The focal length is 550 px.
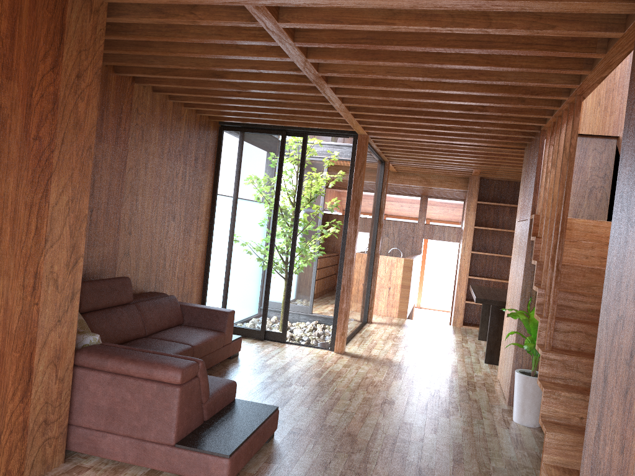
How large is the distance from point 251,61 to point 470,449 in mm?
2895

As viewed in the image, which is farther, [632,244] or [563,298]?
[563,298]

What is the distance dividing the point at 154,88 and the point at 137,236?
127 cm

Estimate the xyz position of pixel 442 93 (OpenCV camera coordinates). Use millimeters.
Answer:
(822, -1044, 3897)

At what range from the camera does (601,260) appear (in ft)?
13.2

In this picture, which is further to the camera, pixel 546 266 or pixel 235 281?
pixel 235 281

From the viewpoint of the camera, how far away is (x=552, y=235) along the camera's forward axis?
3.63m

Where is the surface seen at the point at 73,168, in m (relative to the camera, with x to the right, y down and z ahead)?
(-1.19, -0.34, 2.59)

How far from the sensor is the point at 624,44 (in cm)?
249

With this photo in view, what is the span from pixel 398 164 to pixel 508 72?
4.65 m

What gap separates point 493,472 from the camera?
321 cm

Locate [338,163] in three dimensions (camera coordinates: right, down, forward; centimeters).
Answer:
(19, -125, 880)

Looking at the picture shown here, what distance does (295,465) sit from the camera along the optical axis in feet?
9.92

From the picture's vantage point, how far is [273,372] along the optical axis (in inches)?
188

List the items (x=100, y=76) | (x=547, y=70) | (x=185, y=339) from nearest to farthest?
(x=100, y=76)
(x=547, y=70)
(x=185, y=339)

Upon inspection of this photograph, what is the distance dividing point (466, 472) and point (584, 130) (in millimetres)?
5047

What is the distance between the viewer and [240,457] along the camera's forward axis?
2.76 meters

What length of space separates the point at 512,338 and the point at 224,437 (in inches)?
113

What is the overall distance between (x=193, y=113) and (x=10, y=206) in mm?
3376

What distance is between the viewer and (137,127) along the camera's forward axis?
178 inches

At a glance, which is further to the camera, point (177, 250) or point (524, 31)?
point (177, 250)

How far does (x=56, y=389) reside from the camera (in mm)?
2648

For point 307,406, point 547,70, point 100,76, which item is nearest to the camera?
point 100,76
